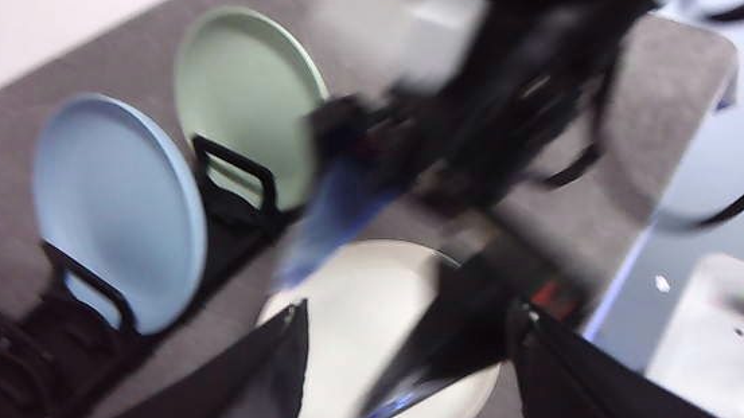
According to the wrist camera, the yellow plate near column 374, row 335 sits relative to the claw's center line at 23 cm down.
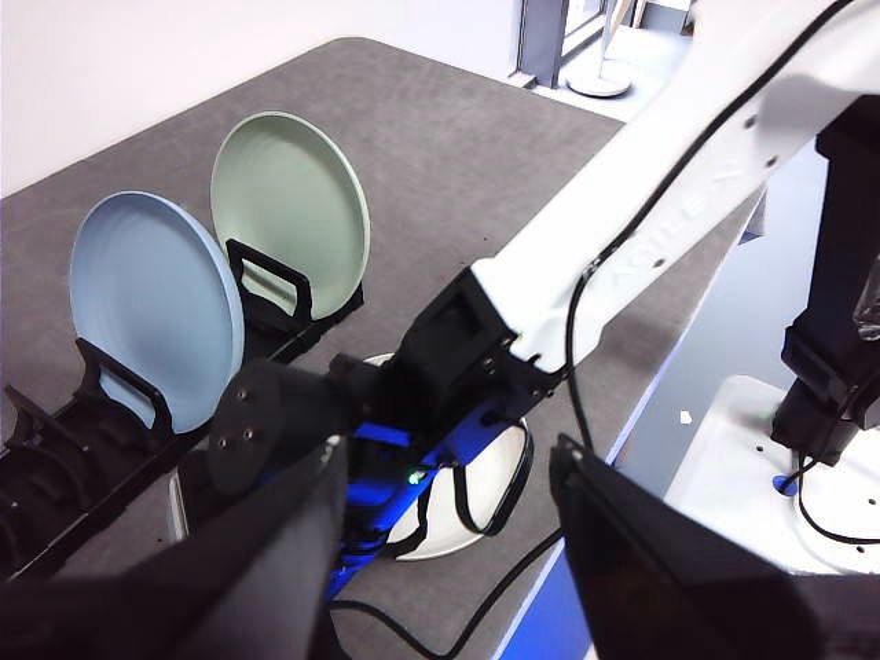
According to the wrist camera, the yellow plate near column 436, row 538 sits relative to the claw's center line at 25 cm down.
